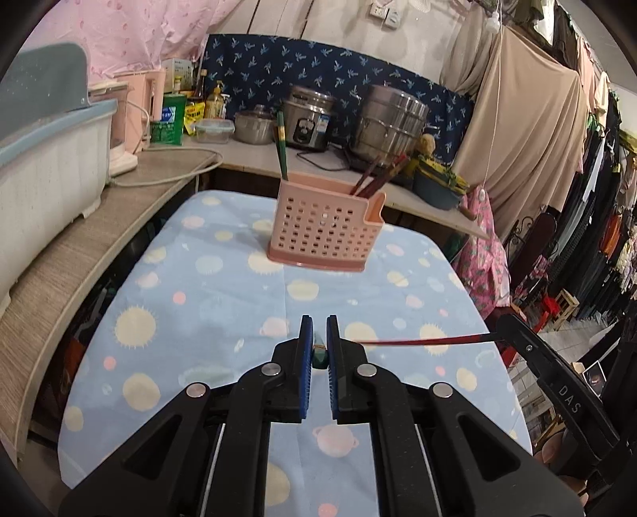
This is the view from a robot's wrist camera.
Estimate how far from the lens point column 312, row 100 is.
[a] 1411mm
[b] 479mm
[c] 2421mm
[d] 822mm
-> [d] 822mm
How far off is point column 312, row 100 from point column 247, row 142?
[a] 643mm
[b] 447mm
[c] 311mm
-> [c] 311mm
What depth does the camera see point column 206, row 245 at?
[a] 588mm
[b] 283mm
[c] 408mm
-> [c] 408mm
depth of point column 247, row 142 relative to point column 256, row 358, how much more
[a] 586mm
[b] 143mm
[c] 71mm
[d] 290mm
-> [a] 586mm
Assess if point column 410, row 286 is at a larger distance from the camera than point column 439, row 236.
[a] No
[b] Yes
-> [a] No
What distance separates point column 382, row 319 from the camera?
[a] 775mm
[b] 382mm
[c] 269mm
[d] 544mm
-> [b] 382mm
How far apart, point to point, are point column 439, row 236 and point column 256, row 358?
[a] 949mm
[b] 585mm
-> [a] 949mm
